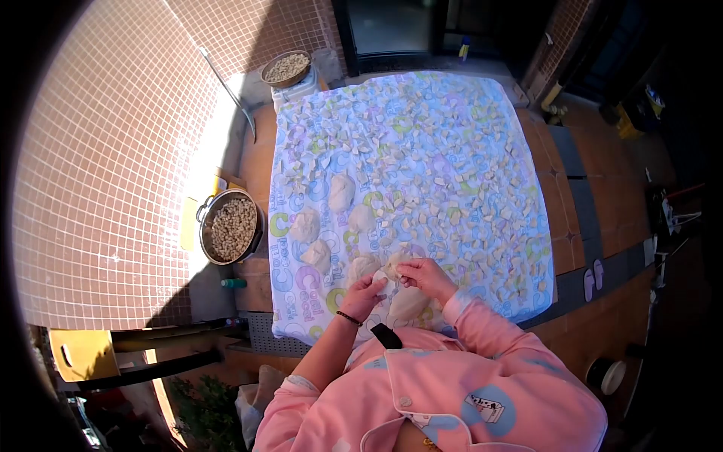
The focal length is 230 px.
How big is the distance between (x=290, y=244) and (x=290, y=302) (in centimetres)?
16.9

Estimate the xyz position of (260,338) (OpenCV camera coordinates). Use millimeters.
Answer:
(-704, 737, 1301)

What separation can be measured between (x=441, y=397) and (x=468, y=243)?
464 mm

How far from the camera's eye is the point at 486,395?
18.6 centimetres

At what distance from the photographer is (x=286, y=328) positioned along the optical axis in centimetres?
61.1

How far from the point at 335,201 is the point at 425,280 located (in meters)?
0.35

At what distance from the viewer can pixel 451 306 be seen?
1.356ft

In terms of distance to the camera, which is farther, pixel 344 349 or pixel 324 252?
pixel 324 252

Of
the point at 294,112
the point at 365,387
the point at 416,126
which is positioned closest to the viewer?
the point at 365,387

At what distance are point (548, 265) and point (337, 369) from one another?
65.9cm

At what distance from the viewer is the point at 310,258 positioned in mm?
627

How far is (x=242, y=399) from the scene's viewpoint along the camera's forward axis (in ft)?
2.39

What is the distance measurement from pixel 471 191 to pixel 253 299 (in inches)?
56.60

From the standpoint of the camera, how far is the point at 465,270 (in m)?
0.59

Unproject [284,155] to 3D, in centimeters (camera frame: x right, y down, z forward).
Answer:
(-28.0, -24.7, 73.7)

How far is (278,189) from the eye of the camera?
0.71 meters

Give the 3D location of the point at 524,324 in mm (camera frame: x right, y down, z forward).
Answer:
(965, 592, 1081)

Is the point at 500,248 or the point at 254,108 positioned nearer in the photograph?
the point at 500,248

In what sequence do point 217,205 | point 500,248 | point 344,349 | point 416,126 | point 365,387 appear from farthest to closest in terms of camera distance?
1. point 217,205
2. point 416,126
3. point 500,248
4. point 344,349
5. point 365,387

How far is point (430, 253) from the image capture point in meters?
0.61

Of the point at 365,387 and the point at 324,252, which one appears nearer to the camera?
the point at 365,387

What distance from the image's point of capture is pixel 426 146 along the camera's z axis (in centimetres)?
67.3

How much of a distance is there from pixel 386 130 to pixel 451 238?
1.295 feet
